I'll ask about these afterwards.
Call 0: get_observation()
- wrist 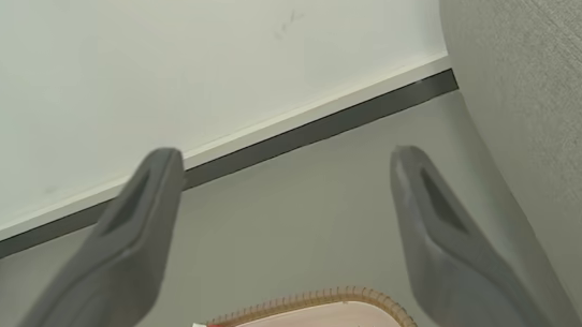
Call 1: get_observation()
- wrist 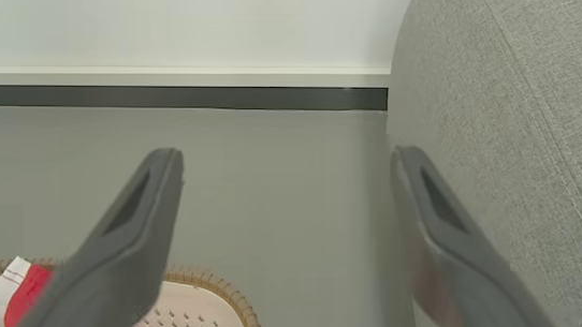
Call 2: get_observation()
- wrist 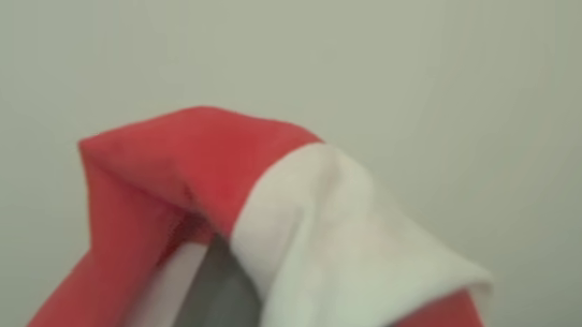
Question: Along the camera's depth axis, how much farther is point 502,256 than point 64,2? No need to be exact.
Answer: approx. 22 centimeters

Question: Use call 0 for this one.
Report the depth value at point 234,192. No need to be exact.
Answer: approx. 84 centimeters

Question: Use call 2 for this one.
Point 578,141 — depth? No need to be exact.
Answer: approx. 59 centimeters

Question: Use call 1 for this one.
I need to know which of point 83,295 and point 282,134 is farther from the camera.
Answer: point 282,134

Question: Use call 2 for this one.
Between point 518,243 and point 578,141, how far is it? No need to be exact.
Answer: approx. 14 centimeters

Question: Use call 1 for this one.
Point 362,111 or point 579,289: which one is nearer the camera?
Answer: point 579,289

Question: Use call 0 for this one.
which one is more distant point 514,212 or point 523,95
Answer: point 514,212

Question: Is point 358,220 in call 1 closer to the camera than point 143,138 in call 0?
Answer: yes

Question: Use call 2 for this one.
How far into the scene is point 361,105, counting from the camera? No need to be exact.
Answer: approx. 50 centimeters

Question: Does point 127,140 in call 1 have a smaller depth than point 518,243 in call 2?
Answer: no

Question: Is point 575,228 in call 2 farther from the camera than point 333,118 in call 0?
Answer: no

